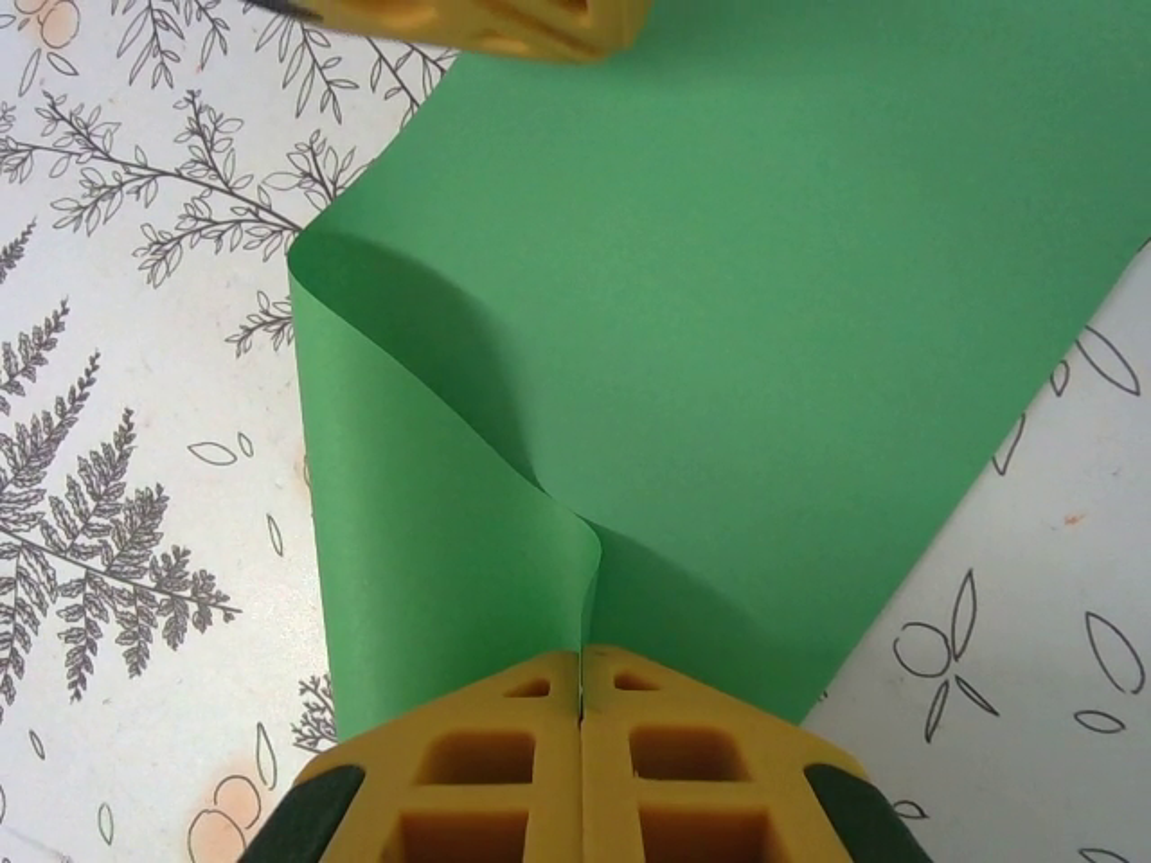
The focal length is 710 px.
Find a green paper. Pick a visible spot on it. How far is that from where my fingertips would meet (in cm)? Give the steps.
Where the fingertips would meet: pixel (581, 688), depth ≈ 9.4 cm
Green paper: pixel (745, 277), depth ≈ 9.8 cm
Ahead = object depth - fingertip depth = 9.8 - 9.4 = 0.4 cm
Right of the fingertips ≈ 2.3 cm
Down from the fingertips ≈ -5.5 cm
Distance = sqrt(ahead^2 + right^2 + down^2) = sqrt(0.4^2 + 2.3^2 + (-5.5)^2) = 6.0 cm
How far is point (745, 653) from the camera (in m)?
0.091
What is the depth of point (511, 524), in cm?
10.0
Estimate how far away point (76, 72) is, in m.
0.132
